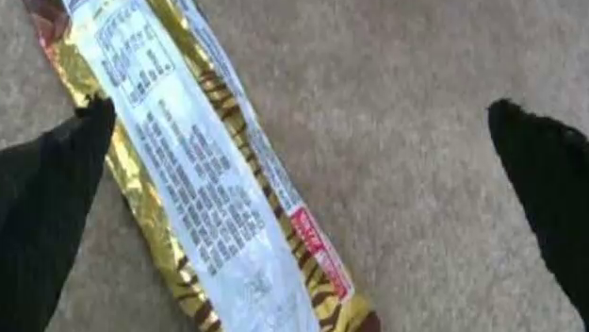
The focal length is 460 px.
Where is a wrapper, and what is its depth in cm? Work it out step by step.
Location: (190, 153)
Opposite edges: (118, 184), (253, 108)
Apparent span = √((253 - 118)² + (184 - 108)²) = 155 px
Actual span ≈ 6.5 cm
Distance = focal length · actual span / apparent span = 460 · 6.5 / 155 = 19.3 cm
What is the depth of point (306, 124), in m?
0.226
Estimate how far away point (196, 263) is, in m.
0.174
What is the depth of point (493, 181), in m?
0.252
